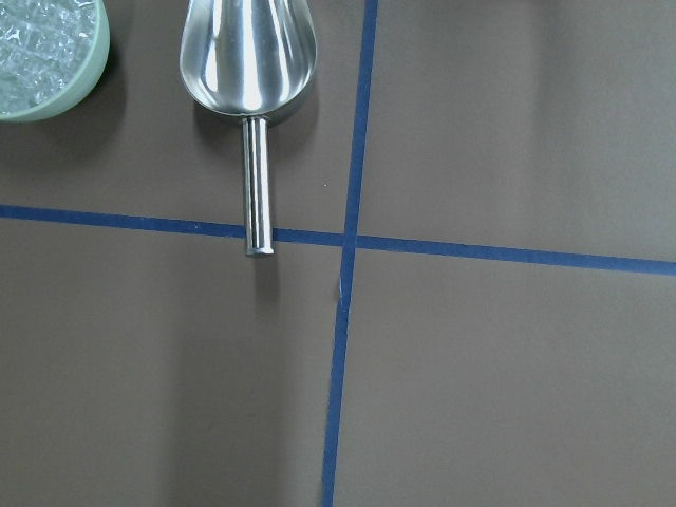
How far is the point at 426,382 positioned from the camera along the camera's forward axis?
1.199 feet

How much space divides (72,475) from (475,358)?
317mm

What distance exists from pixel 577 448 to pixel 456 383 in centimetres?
10.0

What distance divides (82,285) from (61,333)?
40mm

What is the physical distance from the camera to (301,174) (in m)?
0.375

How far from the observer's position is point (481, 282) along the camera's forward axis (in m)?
0.369

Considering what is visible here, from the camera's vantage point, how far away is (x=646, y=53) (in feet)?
1.229

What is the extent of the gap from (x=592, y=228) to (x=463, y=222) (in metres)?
0.097

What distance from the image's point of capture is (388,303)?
1.211 ft

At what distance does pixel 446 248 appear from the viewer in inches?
14.58

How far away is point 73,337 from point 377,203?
25.4 centimetres

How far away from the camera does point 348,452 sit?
0.364 m

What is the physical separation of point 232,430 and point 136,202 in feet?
0.620

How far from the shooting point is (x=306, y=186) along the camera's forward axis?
14.76 inches

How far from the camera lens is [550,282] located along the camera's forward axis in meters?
0.367

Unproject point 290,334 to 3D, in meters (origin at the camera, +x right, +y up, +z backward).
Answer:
(-0.037, -0.062, -0.370)

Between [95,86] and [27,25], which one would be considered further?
[95,86]

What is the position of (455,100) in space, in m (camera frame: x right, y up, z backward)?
(0.090, 0.116, -0.376)

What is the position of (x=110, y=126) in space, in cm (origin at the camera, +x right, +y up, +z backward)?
(-17.8, 9.8, -38.0)
